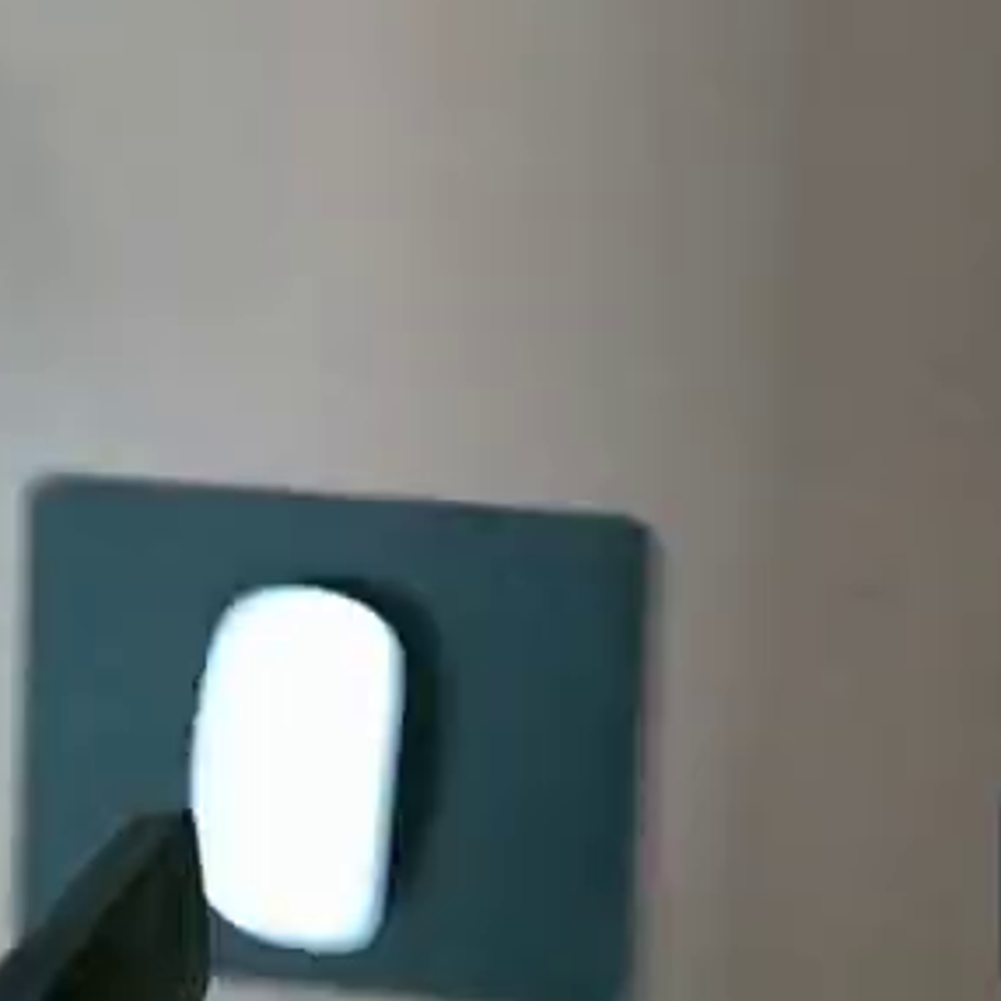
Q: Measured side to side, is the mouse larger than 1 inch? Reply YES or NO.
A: YES
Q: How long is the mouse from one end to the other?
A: 4.5 inches
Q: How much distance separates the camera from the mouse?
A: 16.5 inches
